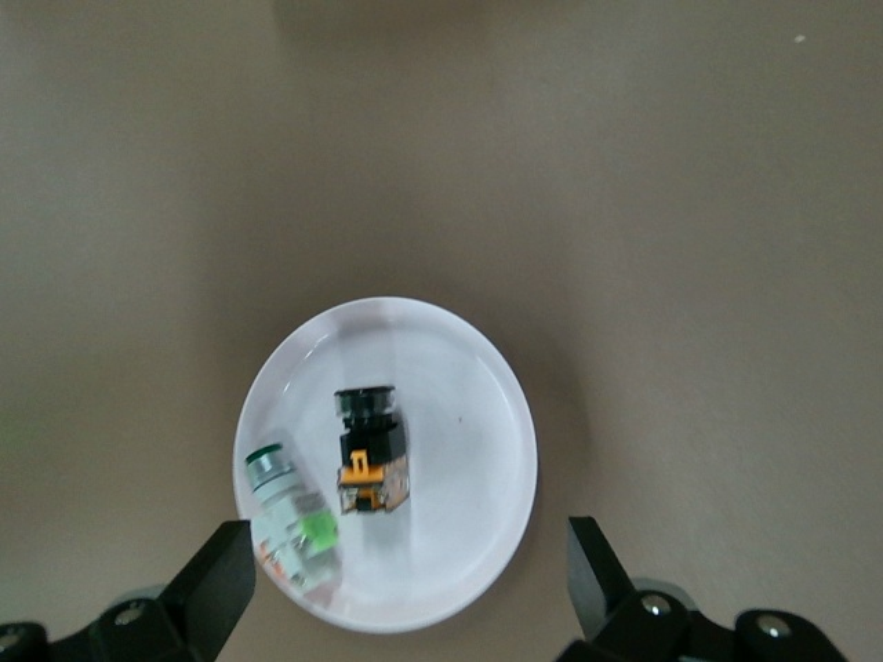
I need the length of the switch. Answer in a sentence.
The estimate for the length of the switch is 7 cm.
How much jaw opening does the switch require? Answer in a sentence.
The switch measures 4 cm across.
How far are the switch at pixel (370,455) and the plate at pixel (484,415) from each other? Answer in a sentence.
The estimated distance from the plate to the switch is 7 cm.
